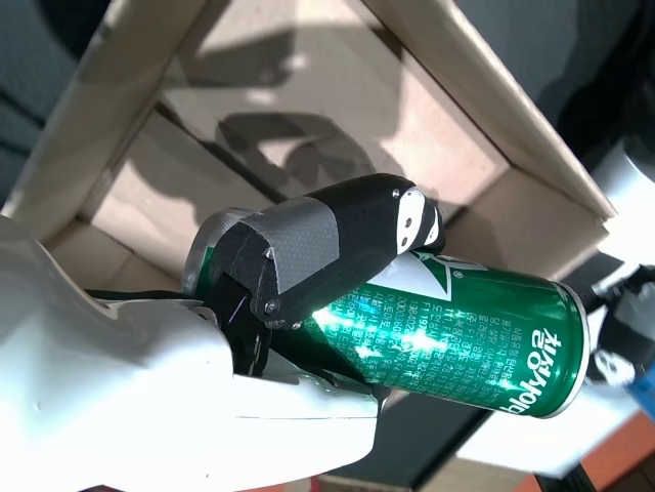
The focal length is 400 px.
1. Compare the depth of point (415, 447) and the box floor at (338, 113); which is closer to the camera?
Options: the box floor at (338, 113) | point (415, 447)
the box floor at (338, 113)
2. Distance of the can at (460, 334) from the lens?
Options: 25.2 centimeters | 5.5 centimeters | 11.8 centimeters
11.8 centimeters
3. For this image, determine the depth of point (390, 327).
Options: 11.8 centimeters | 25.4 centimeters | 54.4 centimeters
11.8 centimeters
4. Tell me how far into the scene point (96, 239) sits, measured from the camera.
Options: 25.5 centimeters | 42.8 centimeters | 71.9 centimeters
25.5 centimeters
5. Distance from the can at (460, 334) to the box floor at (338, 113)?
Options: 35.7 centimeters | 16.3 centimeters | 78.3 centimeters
16.3 centimeters
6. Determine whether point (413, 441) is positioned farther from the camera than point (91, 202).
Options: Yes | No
Yes
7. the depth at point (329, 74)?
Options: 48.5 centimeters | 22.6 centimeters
22.6 centimeters
